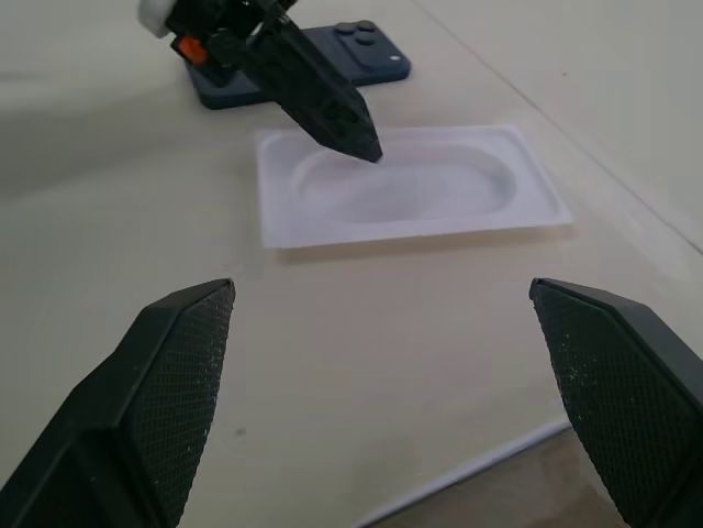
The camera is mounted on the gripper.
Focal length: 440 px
Euclidean distance point (565, 140) to the phone at pixel (376, 62) - 15.2 cm.
the phone at pixel (376, 62) observed depth - 33.0 cm.
shallower of point (189, 455) and point (350, 193) - Point (189, 455).
distance camera to point (331, 240) - 23.3 cm.
farthest of point (547, 333) and point (565, 140) - Point (565, 140).
